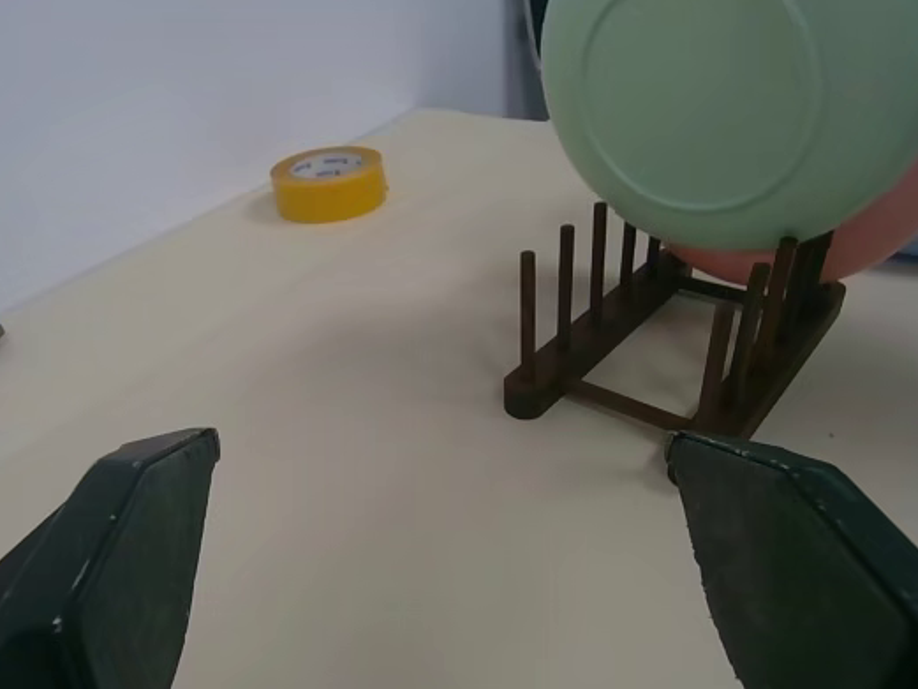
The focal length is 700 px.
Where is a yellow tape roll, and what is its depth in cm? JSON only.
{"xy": [328, 182], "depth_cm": 60.8}
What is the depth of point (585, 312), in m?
0.416
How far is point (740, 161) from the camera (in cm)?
29.6
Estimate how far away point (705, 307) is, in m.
0.436
